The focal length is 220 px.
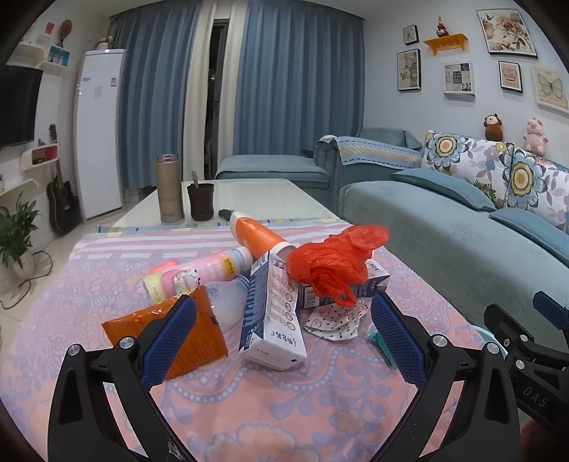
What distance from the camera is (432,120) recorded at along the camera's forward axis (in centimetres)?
133.8

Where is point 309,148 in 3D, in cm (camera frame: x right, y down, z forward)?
(27.4, -96.4, 228.7)

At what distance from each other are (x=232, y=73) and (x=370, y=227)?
7.797 ft

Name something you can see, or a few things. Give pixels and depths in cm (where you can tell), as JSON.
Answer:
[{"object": "pink patterned cloth", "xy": [249, 408], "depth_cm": 14.9}, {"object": "pink bottle", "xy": [199, 272], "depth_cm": 27.6}, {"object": "white-and-blue carton", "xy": [270, 316], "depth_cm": 19.6}, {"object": "red plastic bag", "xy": [334, 261], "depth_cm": 22.2}, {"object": "fridge", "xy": [95, 132]}, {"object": "thermos", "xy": [169, 188], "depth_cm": 50.2}]

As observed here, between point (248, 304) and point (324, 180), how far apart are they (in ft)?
4.114

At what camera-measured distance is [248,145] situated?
7.110 ft

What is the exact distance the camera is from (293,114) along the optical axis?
2.118m

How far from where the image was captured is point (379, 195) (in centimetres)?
92.3

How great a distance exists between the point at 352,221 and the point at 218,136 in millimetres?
1711

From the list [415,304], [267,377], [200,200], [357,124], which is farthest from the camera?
[357,124]

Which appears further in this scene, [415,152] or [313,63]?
[313,63]

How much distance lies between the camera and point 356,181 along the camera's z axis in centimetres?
121.0

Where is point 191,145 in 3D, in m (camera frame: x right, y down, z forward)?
(-0.979, -0.936, 2.009)

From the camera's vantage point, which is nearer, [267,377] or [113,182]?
[267,377]

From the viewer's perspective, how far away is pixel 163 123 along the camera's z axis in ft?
5.950

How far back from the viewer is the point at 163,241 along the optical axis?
43.4 cm

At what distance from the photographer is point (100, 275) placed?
29.0 cm

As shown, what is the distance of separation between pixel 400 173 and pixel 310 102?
1491 mm
